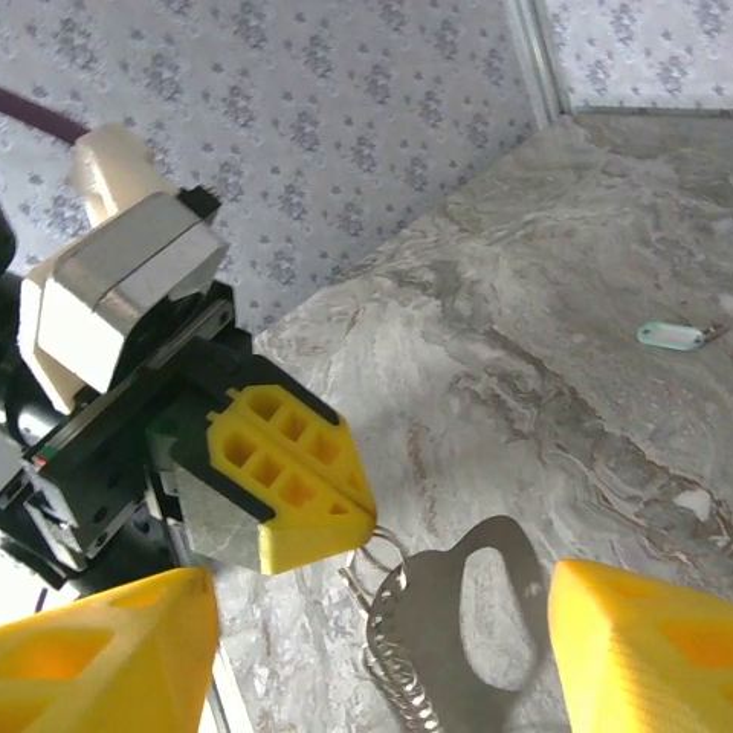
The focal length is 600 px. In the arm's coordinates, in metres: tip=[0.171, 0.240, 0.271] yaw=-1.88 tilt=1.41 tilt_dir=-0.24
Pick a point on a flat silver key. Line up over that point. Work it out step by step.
Flat silver key: pixel (425, 623)
Where the gripper would land: below the picture
Offset right in the picture ≈ -0.081 m
Offset up in the picture ≈ 0.151 m
Picture right, in the arm's axes = (cos(yaw), sin(yaw)) = (cos(-1.88), sin(-1.88)) = (-0.304, -0.953)
Picture up, in the arm's axes = (-sin(yaw), cos(yaw)) = (0.953, -0.304)
Move = offset right × picture right + offset up × picture up = -0.081 × (-0.304, -0.953) + 0.151 × (0.953, -0.304) = (0.169, 0.031) m
Goal = tip + move = (0.171, 0.240) + (0.169, 0.031) = (0.340, 0.271) m
Length of the move = √(0.169² + 0.031²) = 0.172 m
Lined up already (within 0.02 m)? 0.172 ≥ 0.02, so no
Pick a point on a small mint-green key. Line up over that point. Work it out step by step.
Small mint-green key: pixel (674, 333)
Where the gripper would land: below the picture
Offset right in the picture ≈ 0.139 m
Offset up in the picture ≈ 0.323 m
Picture right, in the arm's axes = (cos(yaw), sin(yaw)) = (cos(-1.88), sin(-1.88)) = (-0.304, -0.953)
Picture up, in the arm's axes = (-sin(yaw), cos(yaw)) = (0.953, -0.304)
Move = offset right × picture right + offset up × picture up = 0.139 × (-0.304, -0.953) + 0.323 × (0.953, -0.304) = (0.266, -0.231) m
Goal = tip + move = (0.171, 0.240) + (0.266, -0.231) = (0.437, 0.009) m
Length of the move = √(0.266² + (-0.231)²) = 0.352 m
Lined up already (within 0.02 m)? 0.352 ≥ 0.02, so no
